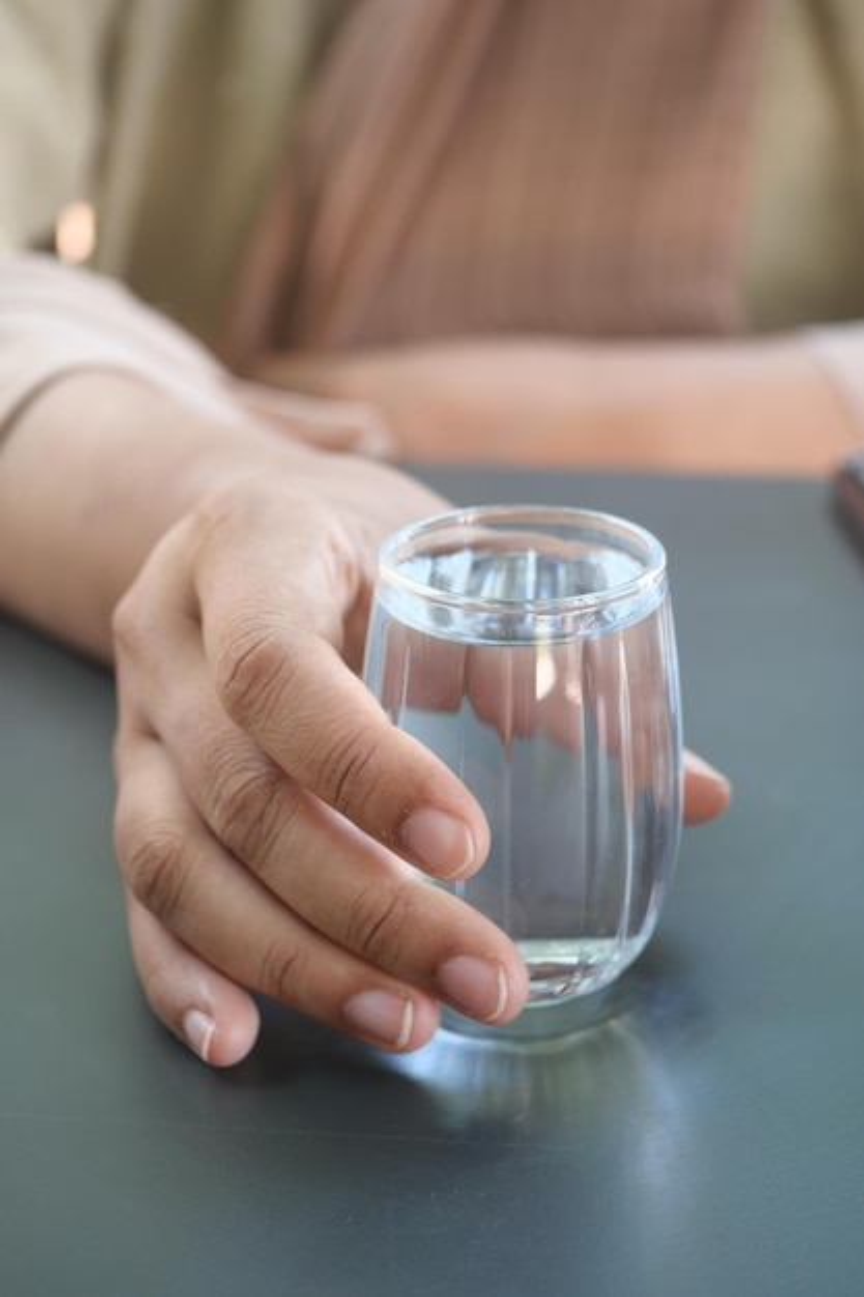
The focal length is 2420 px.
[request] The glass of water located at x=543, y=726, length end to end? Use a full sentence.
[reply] In real life, the glass of water located at x=543, y=726 is about 97 mm long.
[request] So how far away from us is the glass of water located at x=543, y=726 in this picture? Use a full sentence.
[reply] From the lens, the glass of water located at x=543, y=726 is about 449 mm away.
